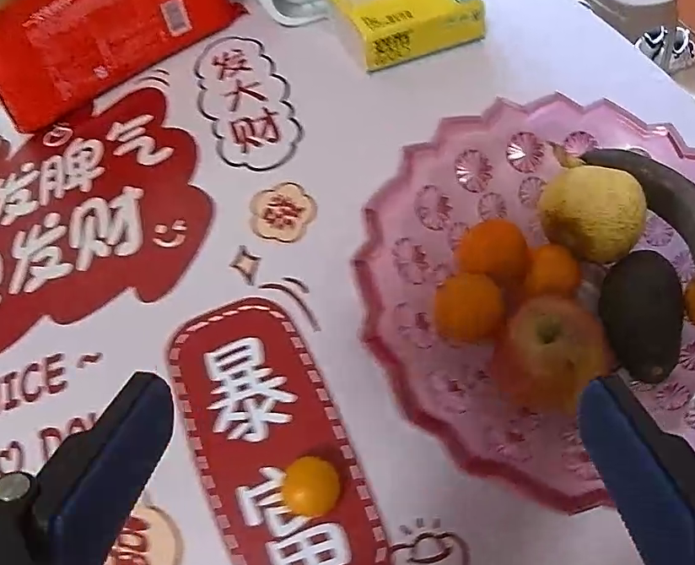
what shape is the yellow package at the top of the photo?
it's a rectangular box.
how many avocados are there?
just one
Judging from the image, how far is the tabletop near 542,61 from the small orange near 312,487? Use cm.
I'd say 43.8 centimeters.
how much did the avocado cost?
i can't tell its price from a photo.
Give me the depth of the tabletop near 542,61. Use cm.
Around 45.8 centimeters.
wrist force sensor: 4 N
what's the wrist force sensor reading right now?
4 N
